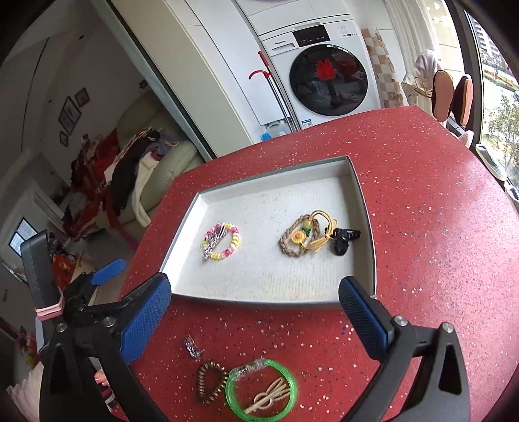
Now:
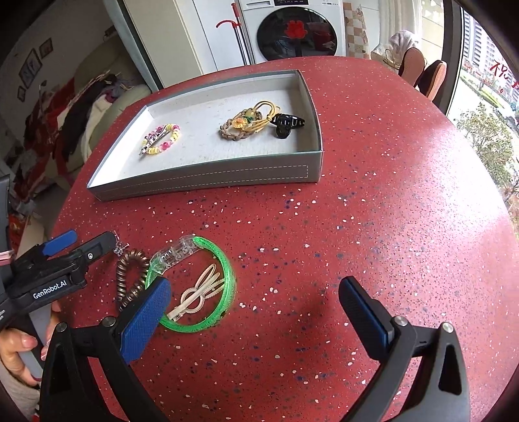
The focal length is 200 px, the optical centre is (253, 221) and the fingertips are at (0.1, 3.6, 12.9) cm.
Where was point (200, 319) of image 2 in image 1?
[269, 414]
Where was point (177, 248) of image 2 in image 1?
[251, 364]
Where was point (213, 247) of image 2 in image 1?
[281, 367]
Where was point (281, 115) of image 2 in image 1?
[338, 230]
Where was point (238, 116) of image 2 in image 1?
[296, 225]
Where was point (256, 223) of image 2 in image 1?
[316, 347]
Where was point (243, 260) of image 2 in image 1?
[305, 375]
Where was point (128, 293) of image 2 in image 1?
[209, 393]
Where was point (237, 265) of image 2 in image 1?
[300, 379]
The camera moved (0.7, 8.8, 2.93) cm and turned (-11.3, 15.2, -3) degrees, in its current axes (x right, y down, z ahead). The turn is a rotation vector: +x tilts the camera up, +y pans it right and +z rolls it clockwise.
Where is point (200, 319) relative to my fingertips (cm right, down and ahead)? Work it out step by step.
In image 1: (269, 414)
Lens distortion: too large to triangulate
Depth by eye ≈ 13.0 cm
Right of the camera ≈ -3.9 cm
Down from the camera ≈ 7.2 cm
Offset = (right, down, depth) - fingertips = (-3.9, 7.2, 13.0) - (0.1, 3.6, 12.9) = (-4.0, 3.6, 0.1) cm
Between the fingers? no
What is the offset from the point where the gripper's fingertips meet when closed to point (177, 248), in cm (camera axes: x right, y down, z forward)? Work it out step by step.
In image 1: (251, 364)
Lens distortion: too large to triangulate
Depth by eye ≈ 14.7 cm
Right of the camera ≈ -5.9 cm
Down from the camera ≈ 2.0 cm
Offset = (right, down, depth) - fingertips = (-5.9, 2.0, 14.7) - (0.1, 3.6, 12.9) = (-6.0, -1.6, 1.8) cm
Between the fingers? no
